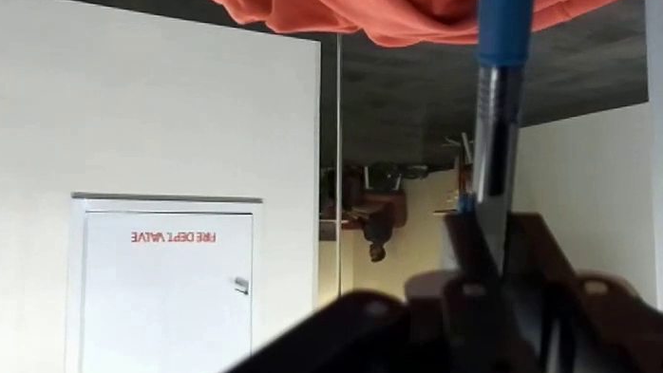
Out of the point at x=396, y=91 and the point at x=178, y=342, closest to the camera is the point at x=178, y=342.
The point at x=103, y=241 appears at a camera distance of 2.80 m.
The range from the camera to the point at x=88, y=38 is 2.87 m.
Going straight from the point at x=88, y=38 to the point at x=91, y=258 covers 0.89 m.
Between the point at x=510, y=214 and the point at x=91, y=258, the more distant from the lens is the point at x=91, y=258.
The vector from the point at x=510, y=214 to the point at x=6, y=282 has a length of 2.78 m.
